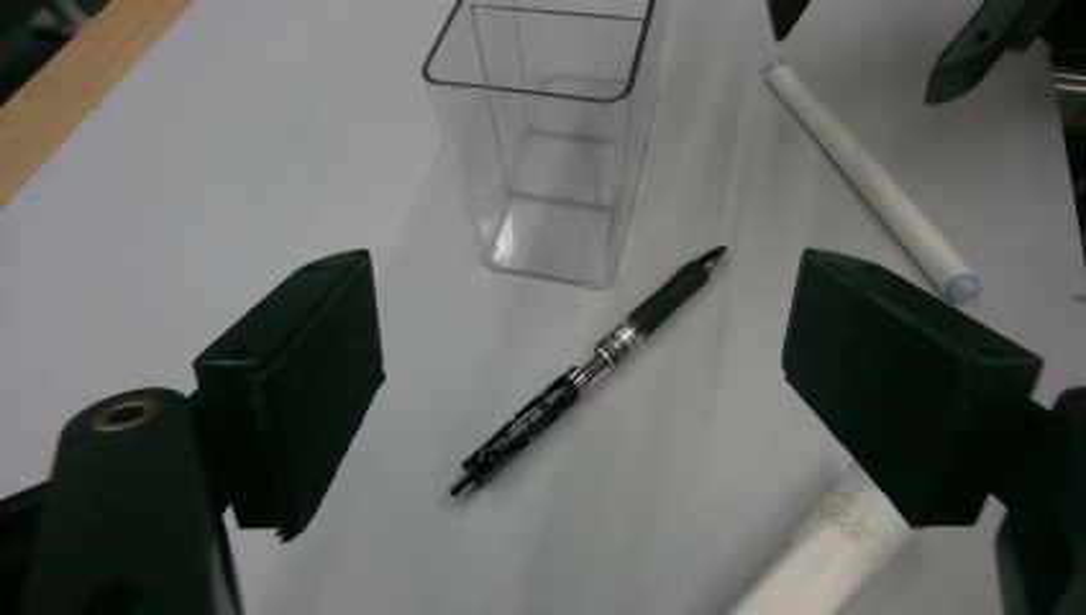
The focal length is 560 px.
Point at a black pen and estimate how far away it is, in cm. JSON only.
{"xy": [559, 395], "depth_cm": 20.8}
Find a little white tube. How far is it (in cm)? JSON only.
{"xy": [933, 252], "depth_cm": 22.3}
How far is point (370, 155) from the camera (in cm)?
28.9
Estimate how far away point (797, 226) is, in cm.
24.5
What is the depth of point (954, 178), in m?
0.250
